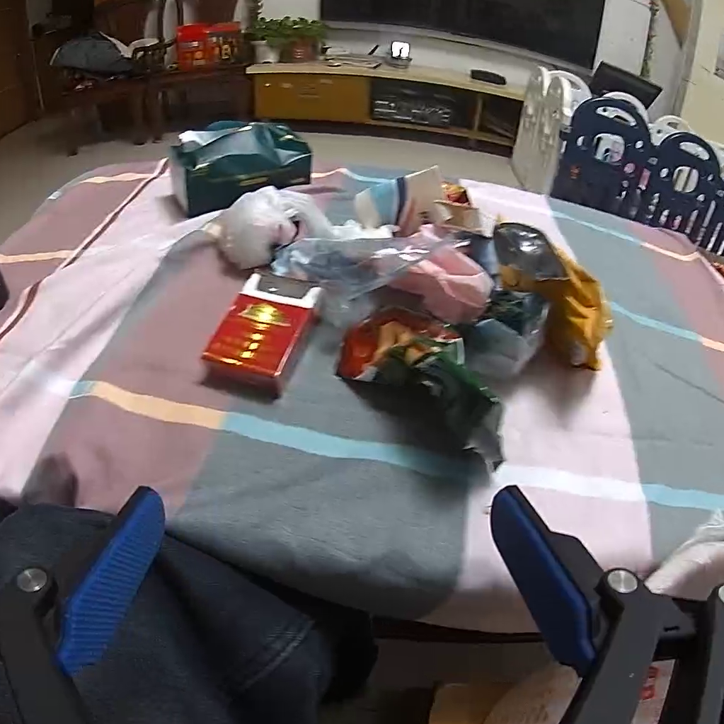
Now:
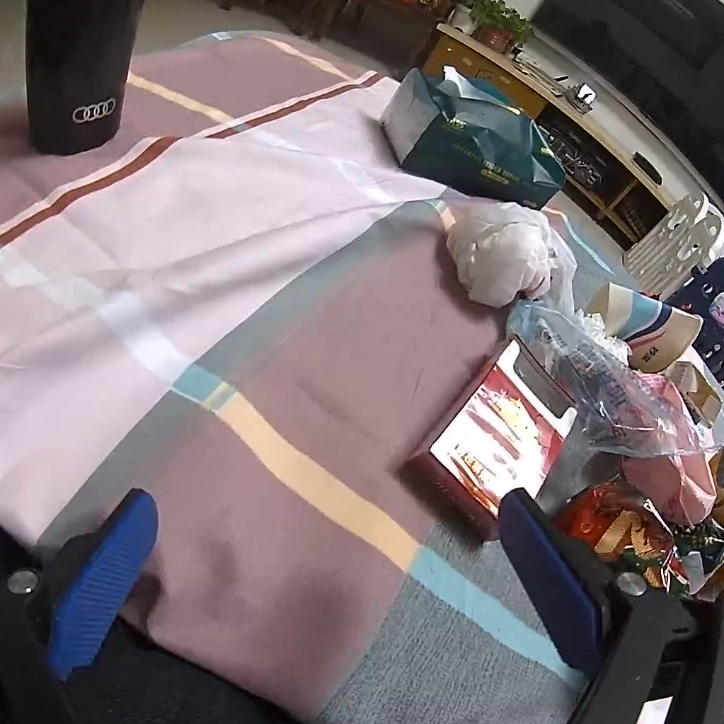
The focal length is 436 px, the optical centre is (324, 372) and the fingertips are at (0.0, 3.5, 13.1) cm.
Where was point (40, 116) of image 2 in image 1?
out of view
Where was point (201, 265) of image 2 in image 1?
[65, 332]
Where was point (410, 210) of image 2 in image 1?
[184, 241]
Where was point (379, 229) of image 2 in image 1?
[165, 264]
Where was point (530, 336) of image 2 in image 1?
[286, 264]
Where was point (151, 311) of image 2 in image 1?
[45, 365]
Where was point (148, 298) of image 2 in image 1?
[42, 359]
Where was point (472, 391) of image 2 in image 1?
[228, 315]
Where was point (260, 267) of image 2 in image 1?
[96, 319]
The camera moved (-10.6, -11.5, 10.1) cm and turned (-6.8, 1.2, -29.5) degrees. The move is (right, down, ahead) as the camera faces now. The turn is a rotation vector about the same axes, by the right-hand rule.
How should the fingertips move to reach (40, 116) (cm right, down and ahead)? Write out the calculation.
Match in image 1: out of view, so can't triangulate
Estimated depth ≈ 18.7 cm
Right of the camera ≈ -17.2 cm
Down from the camera ≈ -15.5 cm
From the fingertips = (right, down, depth) − fingertips = (-17.2, -15.5, 18.7) − (0.0, 3.5, 13.1) = (-17.2, -19.0, 5.6) cm
Would closing now pinch that exact spot? no
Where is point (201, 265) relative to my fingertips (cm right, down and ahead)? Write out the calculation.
Match in image 1: (65, 332)
Lens distortion: too large to triangulate
Estimated depth ≈ 17.9 cm
Right of the camera ≈ -5.3 cm
Down from the camera ≈ -4.6 cm
From the fingertips = (right, down, depth) − fingertips = (-5.3, -4.6, 17.9) − (0.0, 3.5, 13.1) = (-5.3, -8.1, 4.8) cm
Would closing now pinch that exact spot? no
